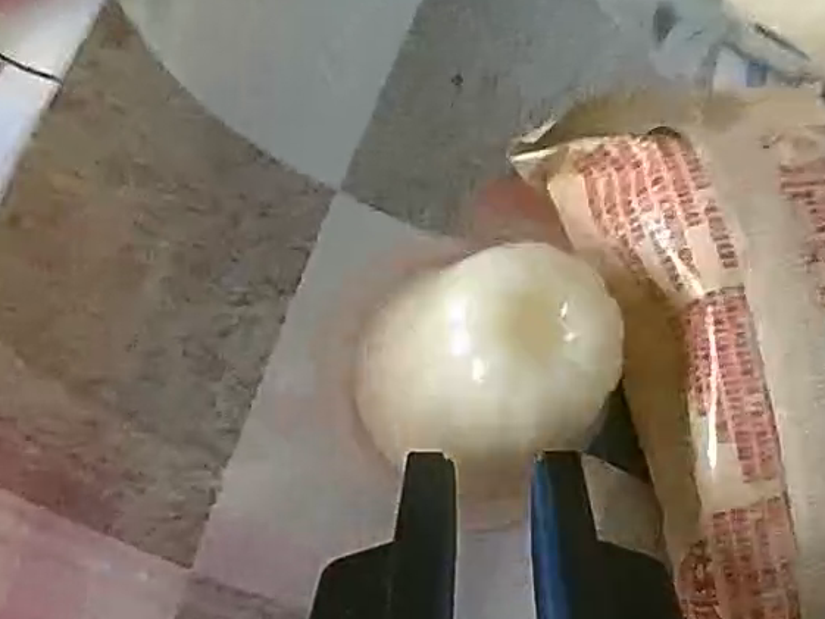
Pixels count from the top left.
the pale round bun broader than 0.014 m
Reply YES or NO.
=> YES.
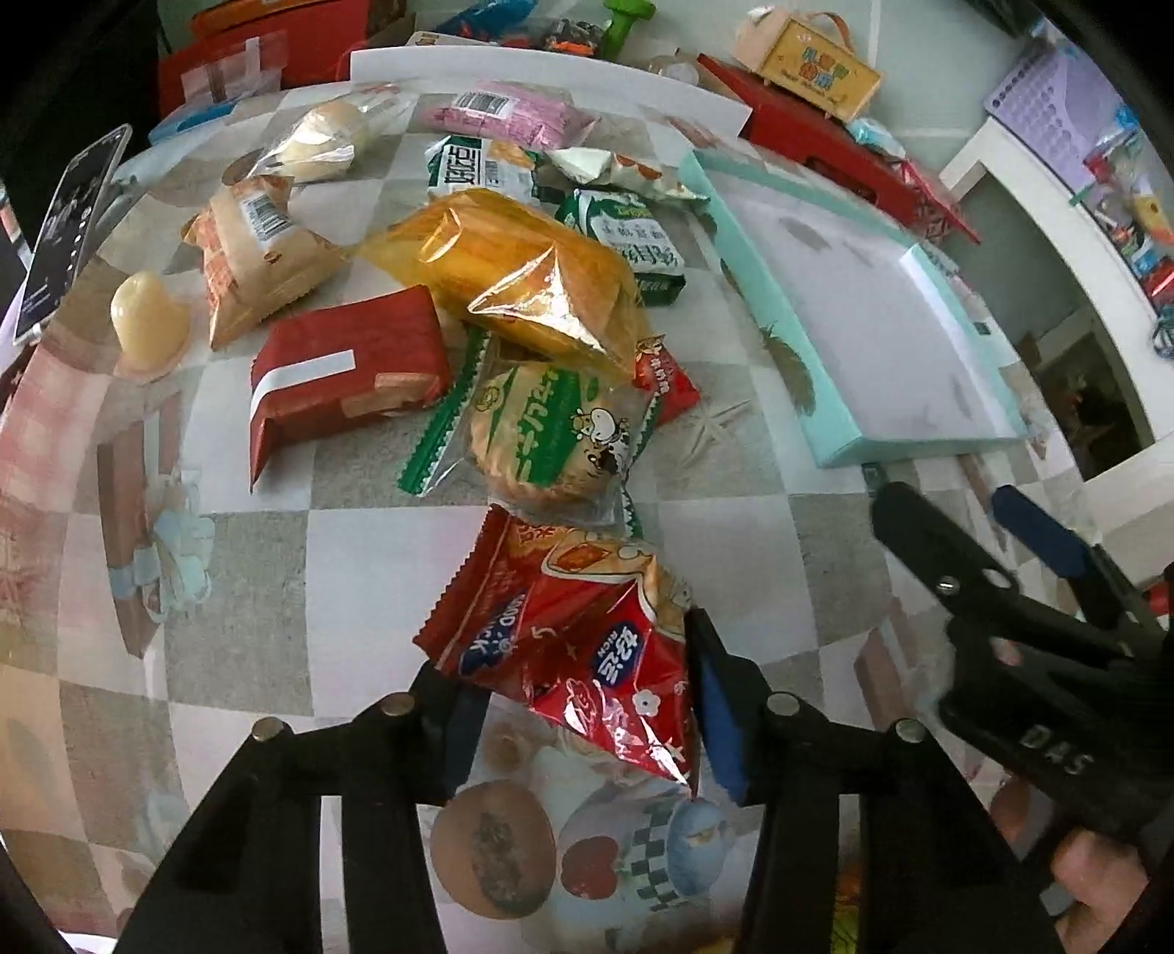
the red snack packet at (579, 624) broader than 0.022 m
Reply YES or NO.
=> YES.
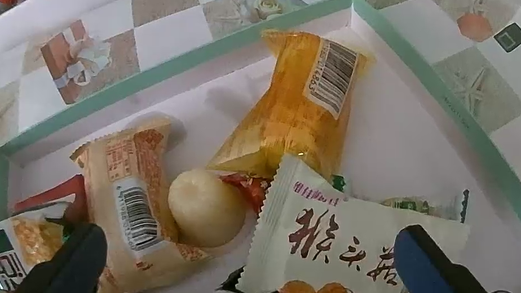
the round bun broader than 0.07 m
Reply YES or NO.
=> NO.
